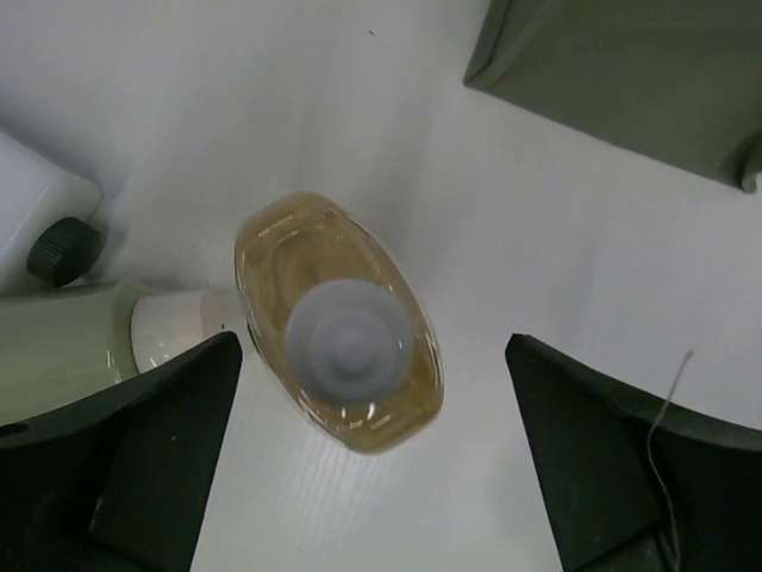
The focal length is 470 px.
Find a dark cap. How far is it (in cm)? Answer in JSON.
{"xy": [64, 252], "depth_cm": 23.3}
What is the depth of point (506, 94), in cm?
28.8
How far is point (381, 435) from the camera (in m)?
0.145
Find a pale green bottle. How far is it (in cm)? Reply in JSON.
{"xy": [72, 350], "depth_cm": 20.5}
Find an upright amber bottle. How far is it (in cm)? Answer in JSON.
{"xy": [347, 323], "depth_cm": 11.1}
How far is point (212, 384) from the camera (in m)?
0.128
